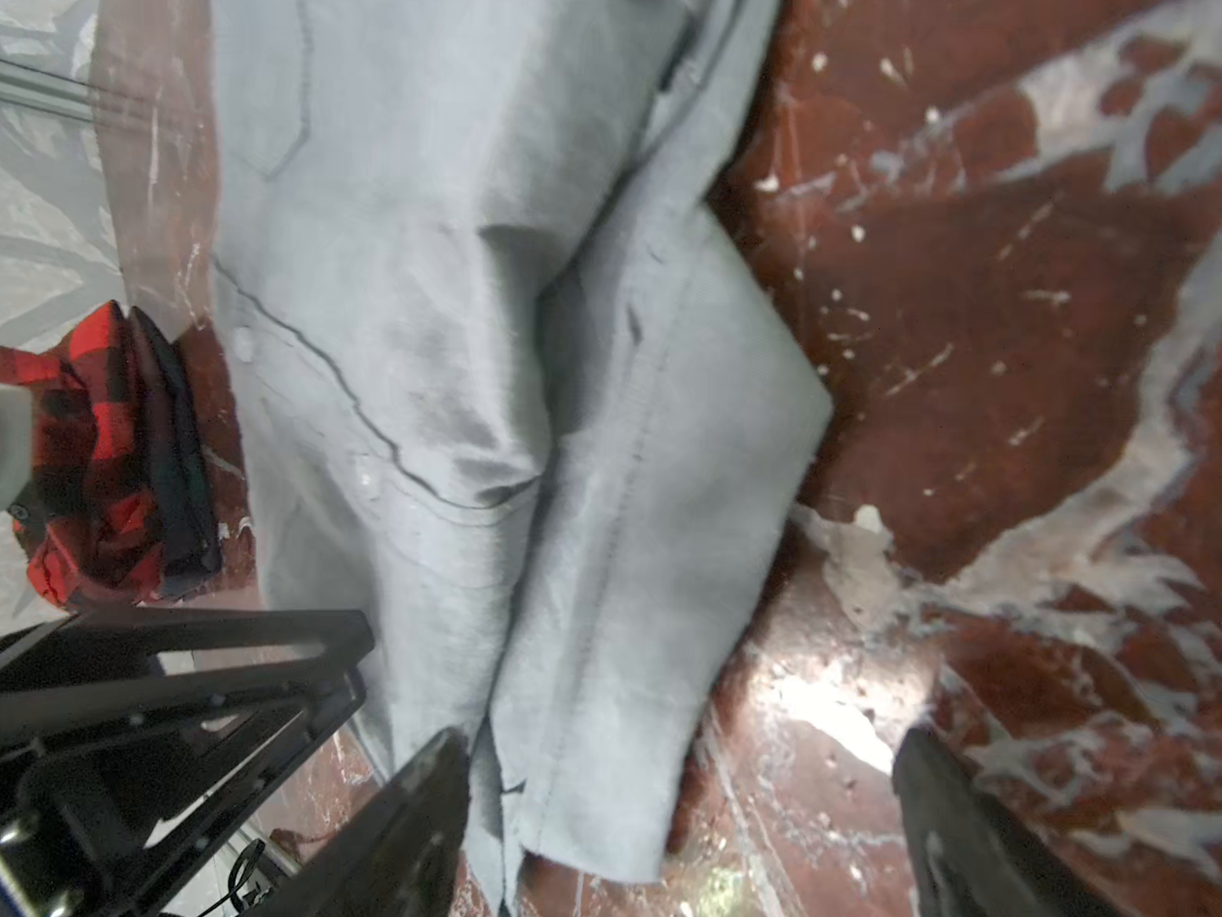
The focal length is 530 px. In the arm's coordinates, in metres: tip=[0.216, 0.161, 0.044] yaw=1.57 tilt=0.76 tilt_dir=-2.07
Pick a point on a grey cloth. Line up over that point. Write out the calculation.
Grey cloth: at (530, 396)
Where the gripper would land: (766, 671)
Error right in the picture ≈ -0.044 m
Error up in the picture ≈ 0.058 m
Picture right, in the arm's axes = (cos(yaw), sin(yaw)) = (cos(1.57), sin(1.57)) = (0.001, 1.000)
Picture up, in the arm's axes = (-sin(yaw), cos(yaw)) = (-1.000, 0.001)
Move = error right * picture right + error up * picture up = -0.044 * (0.001, 1.000) + 0.058 * (-1.000, 0.001) = (-0.058, -0.044) m
Target = tip + move = (0.216, 0.161) + (-0.058, -0.044) = (0.158, 0.117) m
Distance to move = sqrt((-0.058)^2 + (-0.044)^2) = 0.073 m
Lined up already (within 0.02 m)? 0.073 >= 0.02, so no
